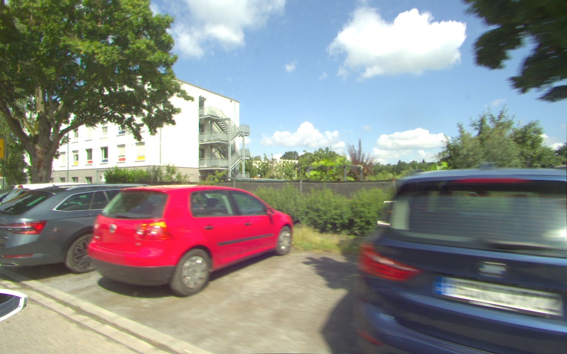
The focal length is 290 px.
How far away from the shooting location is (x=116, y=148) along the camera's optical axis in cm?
3161

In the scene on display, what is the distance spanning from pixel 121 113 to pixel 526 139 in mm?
18510

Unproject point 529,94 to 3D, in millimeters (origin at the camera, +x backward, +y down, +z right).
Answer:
(-4071, -1184, 3453)

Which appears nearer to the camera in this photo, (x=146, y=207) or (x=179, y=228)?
(x=179, y=228)

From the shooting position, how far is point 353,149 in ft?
48.2

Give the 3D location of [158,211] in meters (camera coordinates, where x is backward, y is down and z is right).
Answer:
(-4.23, 0.41, -1.83)

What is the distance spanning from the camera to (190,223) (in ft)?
13.1

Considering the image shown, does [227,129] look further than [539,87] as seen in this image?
Yes

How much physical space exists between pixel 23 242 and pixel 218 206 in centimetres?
288

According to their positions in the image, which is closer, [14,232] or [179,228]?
[179,228]

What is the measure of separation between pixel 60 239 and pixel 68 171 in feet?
133

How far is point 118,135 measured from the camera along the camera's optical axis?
31.4m

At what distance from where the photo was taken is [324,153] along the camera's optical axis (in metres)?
27.4

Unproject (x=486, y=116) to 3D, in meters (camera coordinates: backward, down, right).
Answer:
(-15.91, -3.45, 11.14)

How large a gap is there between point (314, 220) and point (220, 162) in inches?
947

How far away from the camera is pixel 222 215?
191 inches

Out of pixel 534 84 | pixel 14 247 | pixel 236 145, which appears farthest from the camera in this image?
pixel 236 145

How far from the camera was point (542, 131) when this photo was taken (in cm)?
1388

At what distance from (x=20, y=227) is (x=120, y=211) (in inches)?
59.7

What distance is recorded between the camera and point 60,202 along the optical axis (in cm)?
482

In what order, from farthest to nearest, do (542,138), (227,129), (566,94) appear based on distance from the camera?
(227,129) > (542,138) > (566,94)

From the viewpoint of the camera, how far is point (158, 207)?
14.0 ft

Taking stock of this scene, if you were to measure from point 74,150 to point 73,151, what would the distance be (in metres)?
0.20
